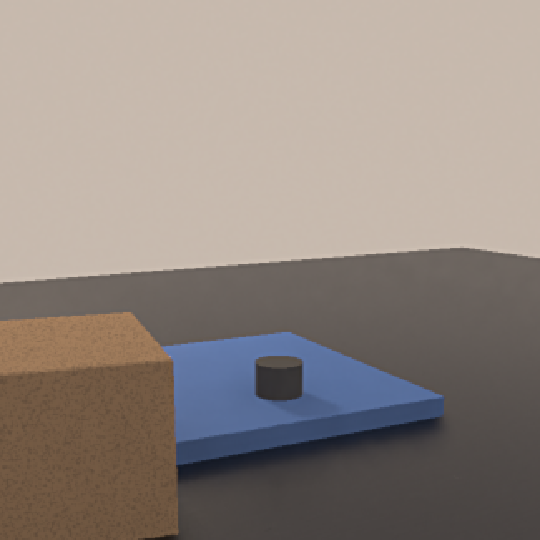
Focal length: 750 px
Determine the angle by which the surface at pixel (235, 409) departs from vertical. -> ~90 degrees.
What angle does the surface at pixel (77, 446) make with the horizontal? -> ~90 degrees.
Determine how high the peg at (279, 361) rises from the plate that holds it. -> ~2.1 cm.
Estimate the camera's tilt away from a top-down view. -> ~82 degrees.
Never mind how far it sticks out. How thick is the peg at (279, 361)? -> ~3.0 cm.
